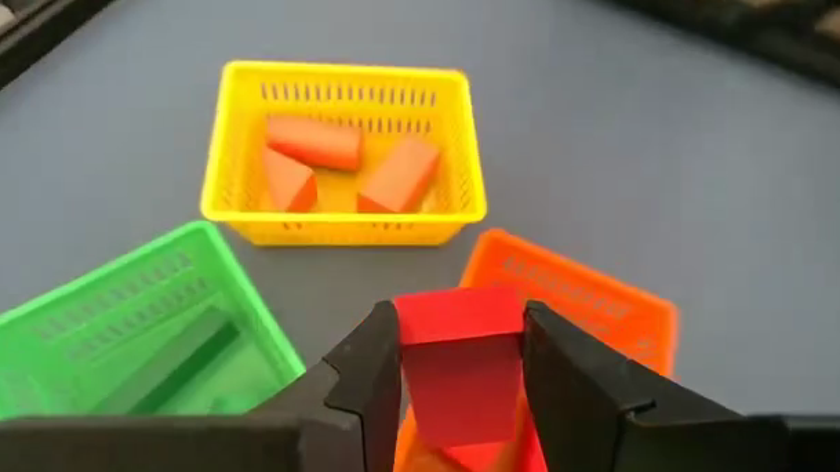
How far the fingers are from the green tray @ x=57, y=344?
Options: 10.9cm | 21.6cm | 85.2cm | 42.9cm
21.6cm
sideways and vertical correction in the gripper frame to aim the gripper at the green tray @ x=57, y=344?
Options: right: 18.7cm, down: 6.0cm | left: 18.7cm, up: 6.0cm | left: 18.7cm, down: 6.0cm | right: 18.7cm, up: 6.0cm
left: 18.7cm, down: 6.0cm
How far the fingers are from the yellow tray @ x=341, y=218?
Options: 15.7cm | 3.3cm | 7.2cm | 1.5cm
15.7cm
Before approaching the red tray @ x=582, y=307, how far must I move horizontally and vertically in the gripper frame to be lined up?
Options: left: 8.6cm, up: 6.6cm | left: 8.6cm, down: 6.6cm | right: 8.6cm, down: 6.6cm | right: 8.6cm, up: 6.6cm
right: 8.6cm, down: 6.6cm
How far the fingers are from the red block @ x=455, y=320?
0.4cm
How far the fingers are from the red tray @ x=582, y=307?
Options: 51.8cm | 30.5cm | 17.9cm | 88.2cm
17.9cm
